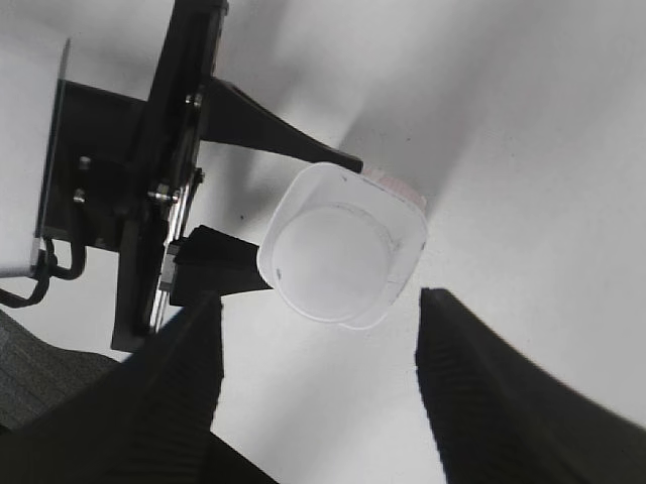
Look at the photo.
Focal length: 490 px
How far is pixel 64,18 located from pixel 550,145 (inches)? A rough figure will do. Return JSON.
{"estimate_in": 12}

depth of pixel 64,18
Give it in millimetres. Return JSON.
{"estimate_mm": 314}

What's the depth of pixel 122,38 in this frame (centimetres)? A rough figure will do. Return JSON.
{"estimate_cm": 31}

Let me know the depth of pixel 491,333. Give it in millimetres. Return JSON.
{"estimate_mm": 96}

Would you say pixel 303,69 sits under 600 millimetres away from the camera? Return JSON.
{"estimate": true}

